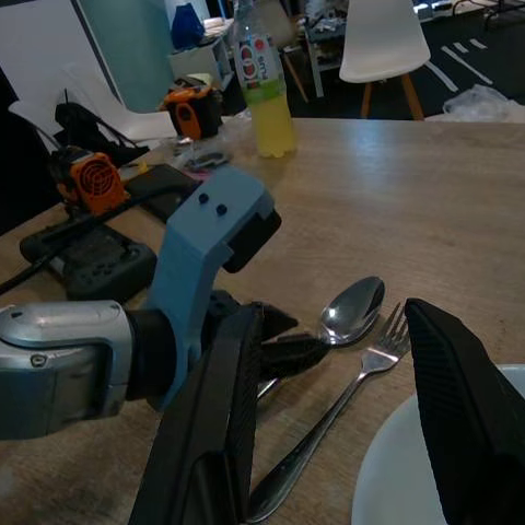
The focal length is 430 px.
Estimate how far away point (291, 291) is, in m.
0.359
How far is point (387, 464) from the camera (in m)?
0.184
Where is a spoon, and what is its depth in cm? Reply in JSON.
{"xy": [350, 314], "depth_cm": 30.3}
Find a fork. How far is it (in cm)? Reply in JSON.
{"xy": [380, 358], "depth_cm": 27.7}
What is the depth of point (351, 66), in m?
1.580
